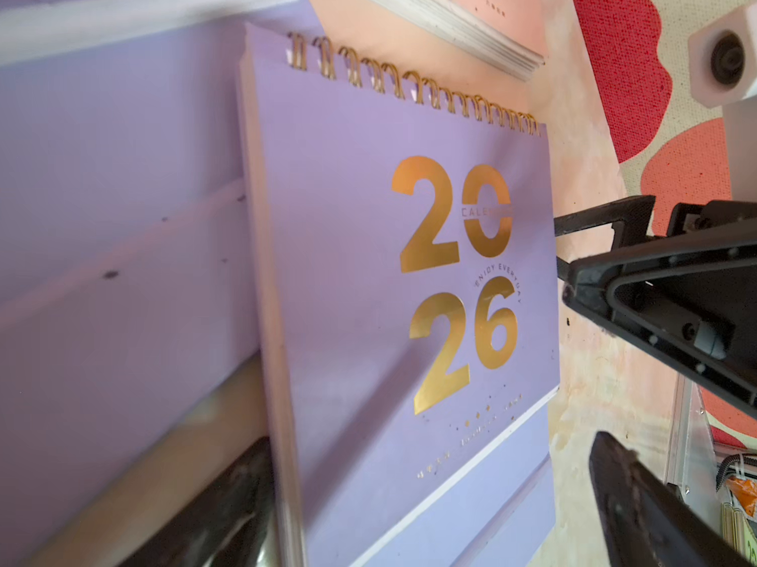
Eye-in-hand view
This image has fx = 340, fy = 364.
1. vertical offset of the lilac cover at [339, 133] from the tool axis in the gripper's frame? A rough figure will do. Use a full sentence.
Seen from the wrist camera, the lilac cover at [339, 133] sits off the gripper axis vertically, at 3 inches up.
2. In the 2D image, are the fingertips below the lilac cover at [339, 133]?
Yes.
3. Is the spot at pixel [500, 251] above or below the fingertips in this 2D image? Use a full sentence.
In the 2D image, the spot at pixel [500, 251] is above the fingertips.
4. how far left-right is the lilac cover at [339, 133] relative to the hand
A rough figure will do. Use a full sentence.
The sideways correction needed to align the end effector with the lilac cover at [339, 133] is 1 inch left.
